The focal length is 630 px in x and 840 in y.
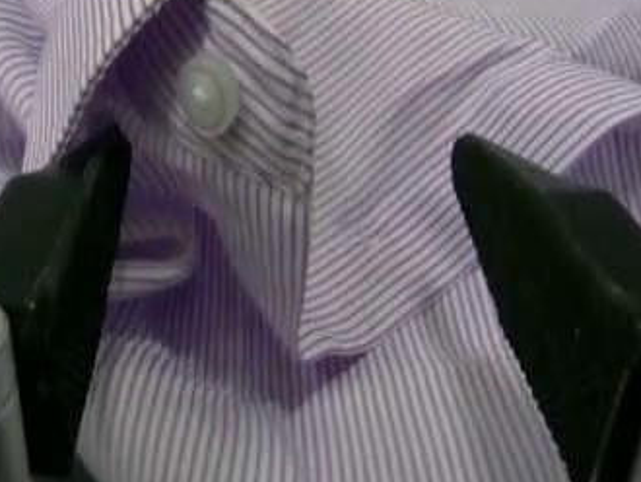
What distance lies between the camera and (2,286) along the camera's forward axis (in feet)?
0.30

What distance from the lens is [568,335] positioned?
0.366 ft

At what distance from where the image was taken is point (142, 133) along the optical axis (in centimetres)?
13.4

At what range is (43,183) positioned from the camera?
0.11 meters

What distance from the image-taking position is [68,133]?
0.12m

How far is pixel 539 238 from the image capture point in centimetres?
11.7

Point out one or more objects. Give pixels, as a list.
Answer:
- buttoned collar (201, 96)

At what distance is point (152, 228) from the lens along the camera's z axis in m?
0.15
